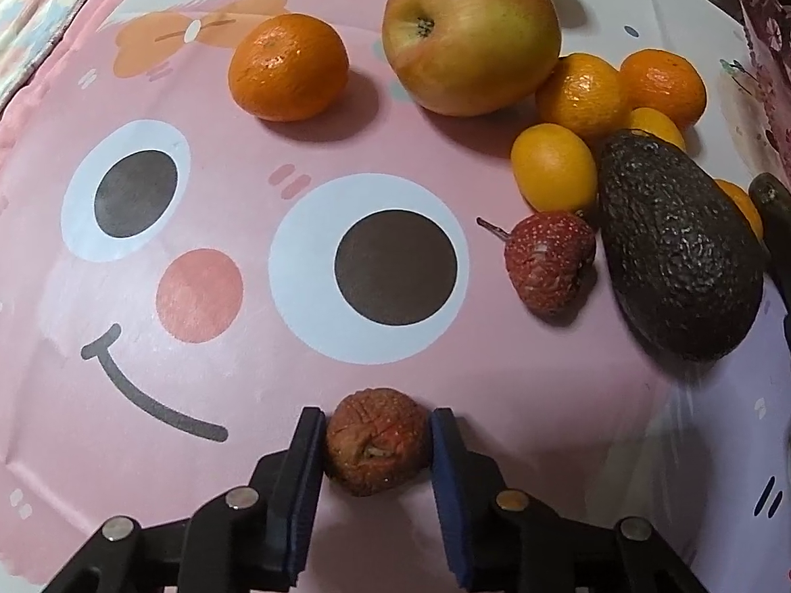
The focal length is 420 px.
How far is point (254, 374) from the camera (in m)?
0.135
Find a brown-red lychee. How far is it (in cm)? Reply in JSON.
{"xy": [378, 441], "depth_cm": 10.4}
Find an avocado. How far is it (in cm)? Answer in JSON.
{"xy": [679, 251], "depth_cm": 9.8}
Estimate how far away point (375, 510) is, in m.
0.126
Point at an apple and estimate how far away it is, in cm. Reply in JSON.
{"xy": [471, 31], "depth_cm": 10.6}
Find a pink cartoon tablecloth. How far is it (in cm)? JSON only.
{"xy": [169, 399], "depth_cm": 13.3}
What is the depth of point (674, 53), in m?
0.174
